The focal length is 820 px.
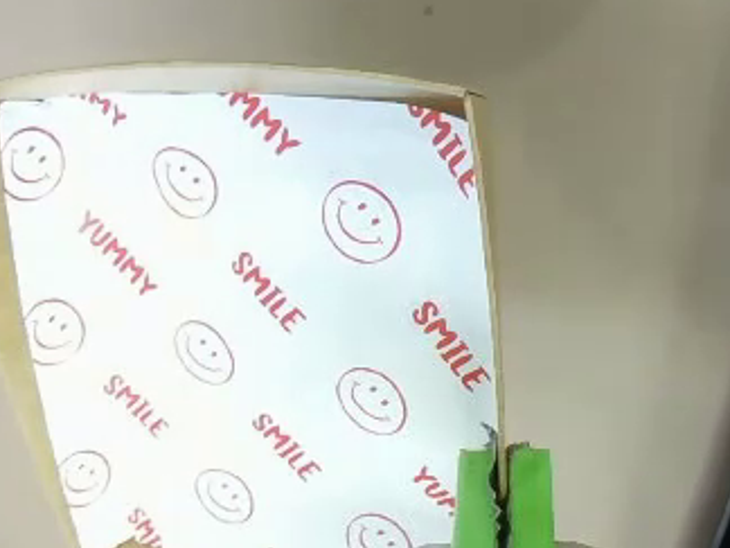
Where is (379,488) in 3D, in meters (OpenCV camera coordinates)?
(0.002, 0.045, 0.168)

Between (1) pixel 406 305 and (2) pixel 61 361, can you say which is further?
(2) pixel 61 361

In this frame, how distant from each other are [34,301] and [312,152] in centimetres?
8.0

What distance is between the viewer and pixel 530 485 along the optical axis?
0.124 metres

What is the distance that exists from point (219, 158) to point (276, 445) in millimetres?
63

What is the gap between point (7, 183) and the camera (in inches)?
6.40

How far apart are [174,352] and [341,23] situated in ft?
0.545

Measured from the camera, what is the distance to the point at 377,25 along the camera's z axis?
28.8 centimetres

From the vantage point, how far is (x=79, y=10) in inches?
12.73

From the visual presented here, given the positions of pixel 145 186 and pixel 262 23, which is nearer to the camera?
pixel 145 186

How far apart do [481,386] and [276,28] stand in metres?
0.197

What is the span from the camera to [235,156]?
14.4 centimetres

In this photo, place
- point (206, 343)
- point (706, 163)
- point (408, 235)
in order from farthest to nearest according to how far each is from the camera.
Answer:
point (706, 163)
point (206, 343)
point (408, 235)

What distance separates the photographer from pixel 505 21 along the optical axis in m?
0.272

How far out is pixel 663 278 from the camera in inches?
11.94

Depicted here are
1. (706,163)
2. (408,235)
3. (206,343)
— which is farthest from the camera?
(706,163)

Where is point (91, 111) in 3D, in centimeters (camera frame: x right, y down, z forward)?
(-5.4, -3.1, 15.1)

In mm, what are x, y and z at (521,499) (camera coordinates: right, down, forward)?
(24, 35, 121)

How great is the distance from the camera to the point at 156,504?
7.59 inches

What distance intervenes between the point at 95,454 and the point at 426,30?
182 mm

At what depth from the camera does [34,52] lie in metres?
0.341

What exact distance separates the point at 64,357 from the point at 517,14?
0.186 metres

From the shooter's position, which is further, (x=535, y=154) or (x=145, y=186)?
(x=535, y=154)
